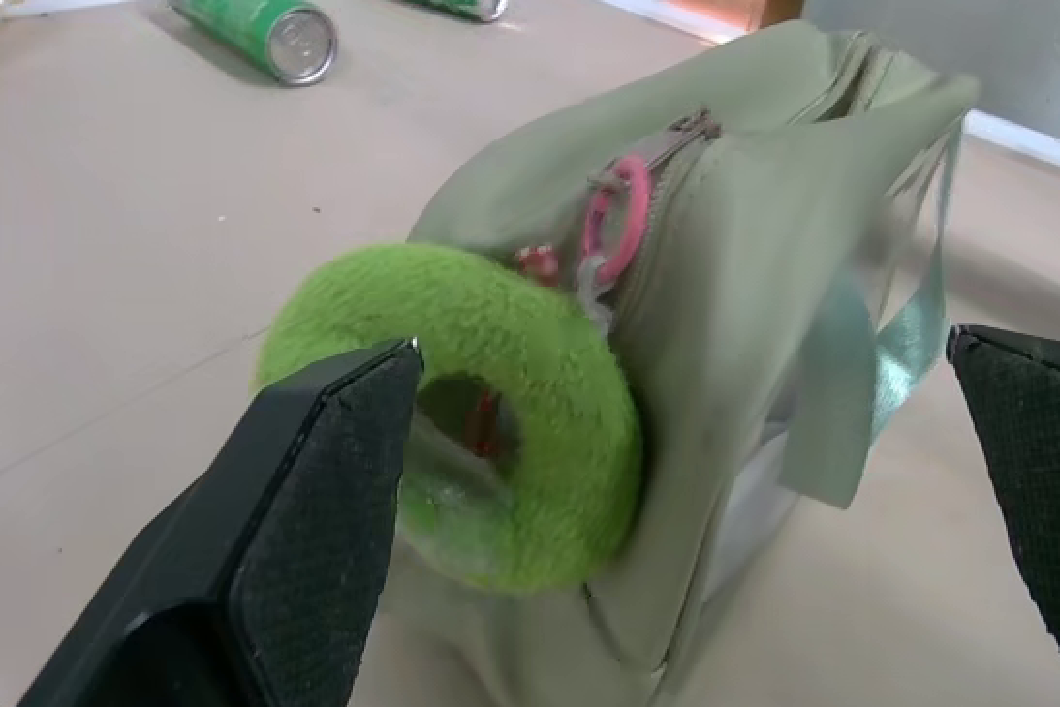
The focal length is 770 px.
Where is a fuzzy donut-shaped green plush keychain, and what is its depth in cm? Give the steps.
Position in the image: (524, 522)
Edge pixels: (335, 260), (617, 551)
Span in pixels = √((617 − 335)² + (551 − 260)²) = 405 px
True span ≈ 7.0 cm
Depth = focal length × true span / span in pixels = 770 × 7.0 / 405 = 13.3 cm
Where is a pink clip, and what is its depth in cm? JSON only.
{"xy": [630, 171], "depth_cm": 14.4}
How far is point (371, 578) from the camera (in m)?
0.080
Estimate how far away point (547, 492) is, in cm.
12.3
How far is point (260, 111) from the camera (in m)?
0.473
